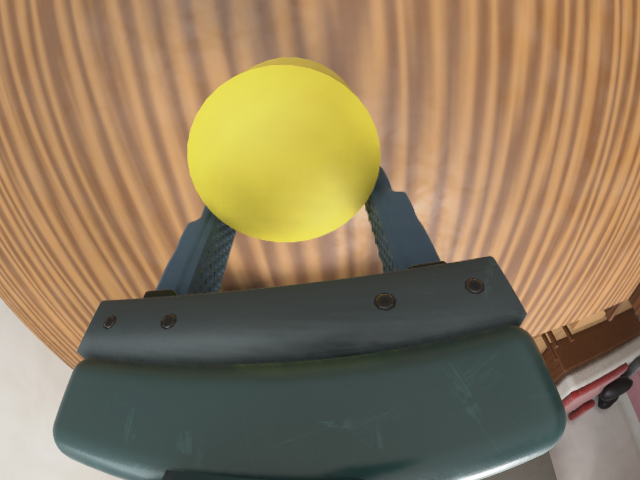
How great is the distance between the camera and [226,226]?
0.441 ft

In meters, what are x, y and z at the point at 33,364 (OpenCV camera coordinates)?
(-1.563, 0.679, 0.983)

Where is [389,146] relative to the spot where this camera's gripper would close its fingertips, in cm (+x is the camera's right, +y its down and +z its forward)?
(7.6, -6.2, 11.2)

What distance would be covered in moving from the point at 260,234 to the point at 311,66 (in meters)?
0.073

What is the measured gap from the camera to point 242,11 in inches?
7.16

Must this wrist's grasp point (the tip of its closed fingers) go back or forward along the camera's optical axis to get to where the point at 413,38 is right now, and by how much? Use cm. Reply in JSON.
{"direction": "forward", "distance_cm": 4.9}

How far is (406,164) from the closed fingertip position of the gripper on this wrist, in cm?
16.3

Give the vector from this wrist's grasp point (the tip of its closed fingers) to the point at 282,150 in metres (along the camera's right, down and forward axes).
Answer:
(-0.002, -0.007, -0.049)

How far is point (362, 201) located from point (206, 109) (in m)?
0.071

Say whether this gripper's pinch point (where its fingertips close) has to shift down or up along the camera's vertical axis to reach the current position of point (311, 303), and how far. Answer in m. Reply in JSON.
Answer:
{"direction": "down", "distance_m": 0.038}

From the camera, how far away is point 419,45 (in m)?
0.203

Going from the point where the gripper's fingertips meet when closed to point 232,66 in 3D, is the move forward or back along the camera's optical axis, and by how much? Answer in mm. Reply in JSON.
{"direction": "forward", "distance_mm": 60}

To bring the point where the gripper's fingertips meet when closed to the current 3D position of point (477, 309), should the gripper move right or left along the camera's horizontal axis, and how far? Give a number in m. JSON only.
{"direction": "right", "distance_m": 0.044}

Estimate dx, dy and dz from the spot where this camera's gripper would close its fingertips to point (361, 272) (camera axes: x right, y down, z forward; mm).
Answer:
(62, 64, 211)

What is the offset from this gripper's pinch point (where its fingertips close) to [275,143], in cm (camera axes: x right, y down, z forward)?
(-0.4, -0.9, -5.1)

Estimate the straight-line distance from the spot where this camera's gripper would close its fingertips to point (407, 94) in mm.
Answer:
157

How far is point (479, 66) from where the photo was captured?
210mm

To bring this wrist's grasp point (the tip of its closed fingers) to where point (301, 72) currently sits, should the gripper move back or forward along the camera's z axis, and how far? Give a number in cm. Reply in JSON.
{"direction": "back", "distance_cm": 6.2}

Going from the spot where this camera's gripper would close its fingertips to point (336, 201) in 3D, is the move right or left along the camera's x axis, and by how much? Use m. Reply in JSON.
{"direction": "right", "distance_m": 0.018}

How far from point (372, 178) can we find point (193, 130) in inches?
2.81
